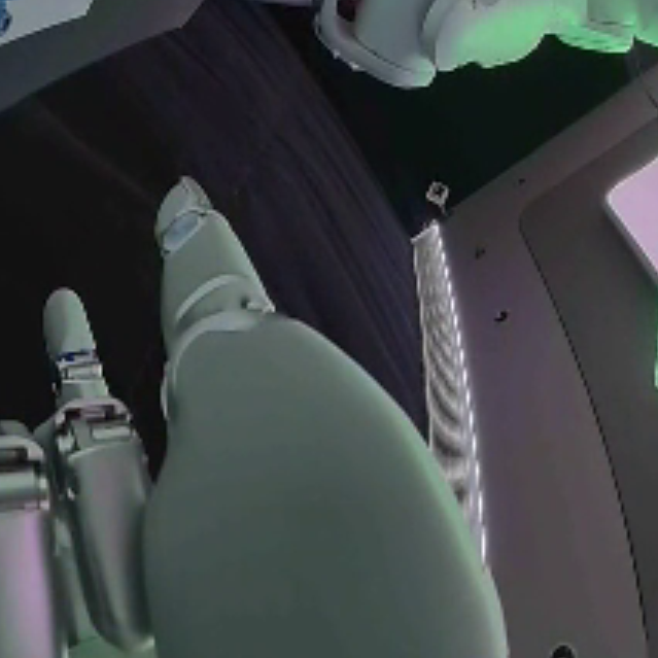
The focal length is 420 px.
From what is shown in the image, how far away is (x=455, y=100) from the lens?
2522 mm

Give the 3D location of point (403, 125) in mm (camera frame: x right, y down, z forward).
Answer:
(522, -1040, 2674)

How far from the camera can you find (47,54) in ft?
1.061

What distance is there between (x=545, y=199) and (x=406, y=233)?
40.45 inches

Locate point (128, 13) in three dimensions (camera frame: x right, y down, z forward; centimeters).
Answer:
(-22.5, -33.1, 43.7)

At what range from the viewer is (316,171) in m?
2.019

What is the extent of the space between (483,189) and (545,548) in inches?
76.73

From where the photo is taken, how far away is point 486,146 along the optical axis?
2.630 m

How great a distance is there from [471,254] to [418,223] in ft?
2.140

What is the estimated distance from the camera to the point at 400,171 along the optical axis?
2.848 meters

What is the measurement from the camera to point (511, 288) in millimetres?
2063

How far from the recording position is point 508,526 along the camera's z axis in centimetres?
140.4

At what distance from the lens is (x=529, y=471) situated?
4.833 ft

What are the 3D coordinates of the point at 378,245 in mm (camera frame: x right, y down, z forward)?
(283, -369, 2378)

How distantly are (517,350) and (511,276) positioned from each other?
0.405 meters

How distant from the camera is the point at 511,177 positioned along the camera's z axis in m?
2.576
